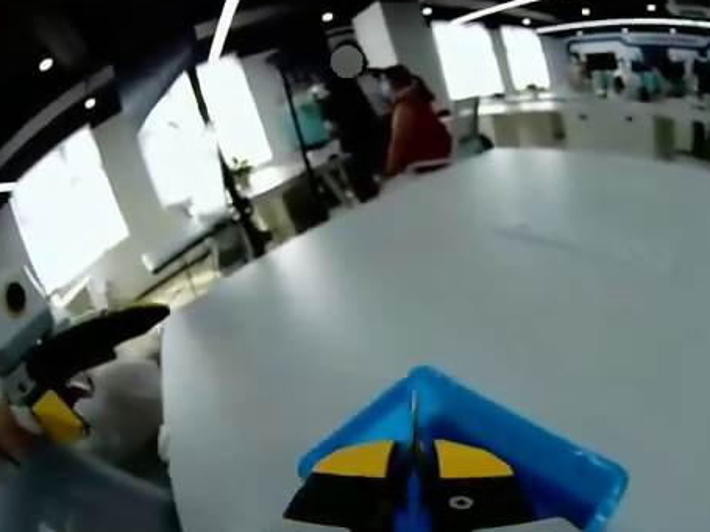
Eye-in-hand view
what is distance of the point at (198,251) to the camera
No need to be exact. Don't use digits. three hundred seventy-six centimetres
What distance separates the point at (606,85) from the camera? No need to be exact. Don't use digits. three hundred twenty-eight centimetres
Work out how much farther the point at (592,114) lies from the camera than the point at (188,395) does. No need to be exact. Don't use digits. one hundred thirty-nine centimetres
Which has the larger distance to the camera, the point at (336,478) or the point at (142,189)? the point at (142,189)
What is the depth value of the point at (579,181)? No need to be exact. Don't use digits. fifty-eight centimetres
